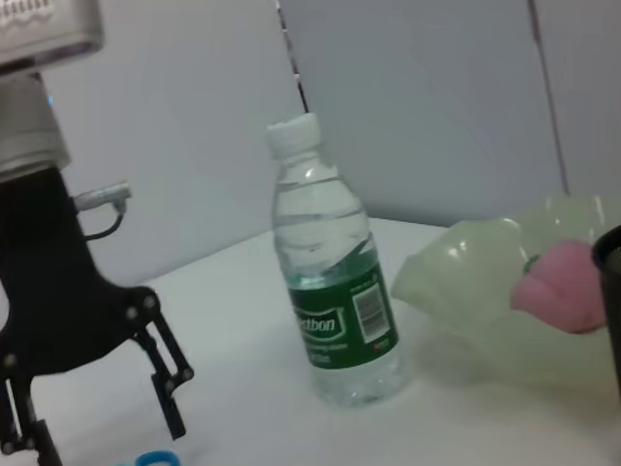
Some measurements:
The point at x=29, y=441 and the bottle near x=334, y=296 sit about 180 mm from each other.
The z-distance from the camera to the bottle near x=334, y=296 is 444 mm.
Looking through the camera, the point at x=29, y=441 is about 382 mm away.
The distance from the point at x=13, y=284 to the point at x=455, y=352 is 282 mm.
